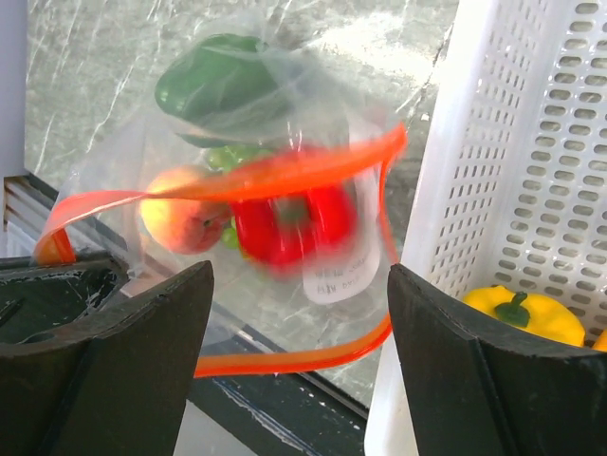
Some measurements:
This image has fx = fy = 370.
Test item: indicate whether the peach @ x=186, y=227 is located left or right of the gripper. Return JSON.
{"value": "left"}
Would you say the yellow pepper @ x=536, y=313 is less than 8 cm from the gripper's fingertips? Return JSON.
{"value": false}
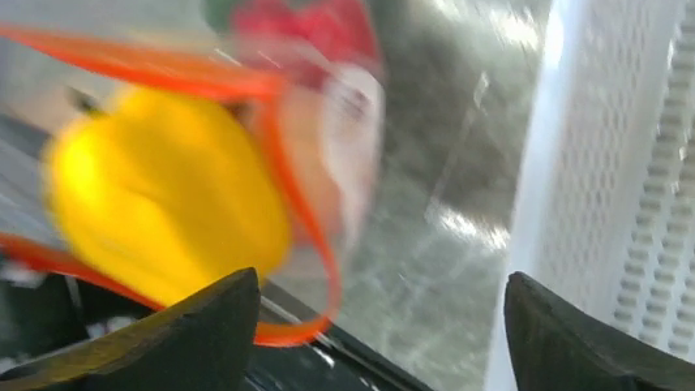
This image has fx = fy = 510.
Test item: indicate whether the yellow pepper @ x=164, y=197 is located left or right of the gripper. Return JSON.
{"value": "left"}
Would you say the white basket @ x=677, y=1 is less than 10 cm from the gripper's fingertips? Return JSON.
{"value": false}
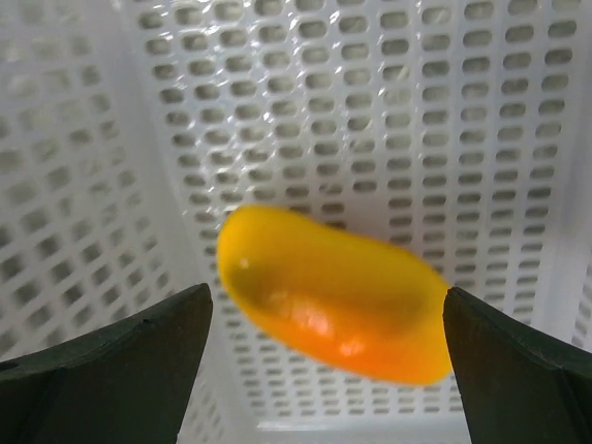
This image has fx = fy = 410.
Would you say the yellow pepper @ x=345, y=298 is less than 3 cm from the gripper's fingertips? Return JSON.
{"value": true}
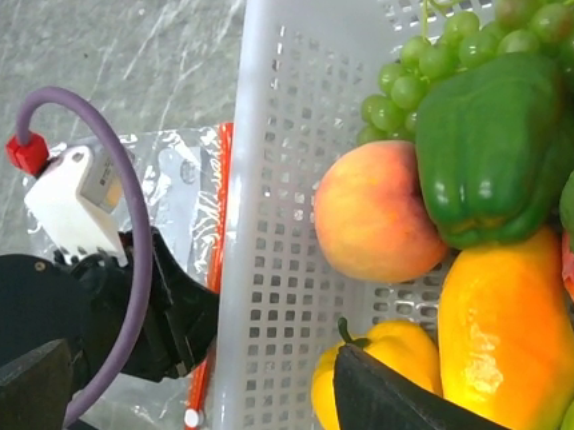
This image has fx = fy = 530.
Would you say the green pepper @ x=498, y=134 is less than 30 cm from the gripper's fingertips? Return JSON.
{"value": true}
